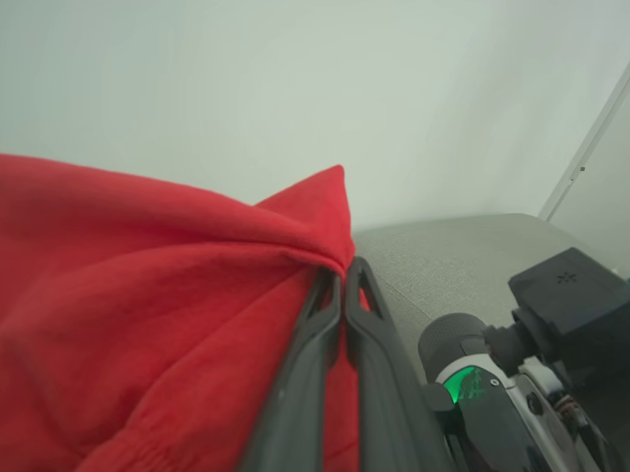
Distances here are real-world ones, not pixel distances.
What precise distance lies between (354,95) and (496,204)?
0.923 metres

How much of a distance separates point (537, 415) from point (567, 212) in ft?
6.105

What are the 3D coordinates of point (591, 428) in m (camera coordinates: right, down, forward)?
(0.096, 0.066, 0.103)

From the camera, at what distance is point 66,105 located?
15.60 inches

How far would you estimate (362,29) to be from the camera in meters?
0.557

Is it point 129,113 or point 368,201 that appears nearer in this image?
point 129,113

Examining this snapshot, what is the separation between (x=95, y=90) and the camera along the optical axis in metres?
0.404

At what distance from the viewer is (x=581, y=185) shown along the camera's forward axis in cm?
153.9

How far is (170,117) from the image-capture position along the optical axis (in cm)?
46.7

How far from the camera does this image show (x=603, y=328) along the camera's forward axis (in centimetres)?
9.8

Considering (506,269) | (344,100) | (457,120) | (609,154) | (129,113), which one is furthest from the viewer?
(609,154)

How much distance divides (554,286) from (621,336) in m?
0.025

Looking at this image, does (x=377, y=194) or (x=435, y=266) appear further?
(x=377, y=194)

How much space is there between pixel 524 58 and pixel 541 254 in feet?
1.707

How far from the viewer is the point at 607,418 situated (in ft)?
0.322

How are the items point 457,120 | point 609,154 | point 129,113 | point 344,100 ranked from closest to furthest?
point 129,113 → point 344,100 → point 457,120 → point 609,154

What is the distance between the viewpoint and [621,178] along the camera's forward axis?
1.427 metres

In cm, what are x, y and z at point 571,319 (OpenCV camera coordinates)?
(8.4, 2.7, 10.2)

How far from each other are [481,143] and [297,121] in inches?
25.37

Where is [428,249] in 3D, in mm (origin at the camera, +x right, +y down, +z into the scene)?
(253, 29, 737)

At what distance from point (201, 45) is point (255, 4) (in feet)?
0.291

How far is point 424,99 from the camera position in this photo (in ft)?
2.388

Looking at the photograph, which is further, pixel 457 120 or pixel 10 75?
pixel 457 120
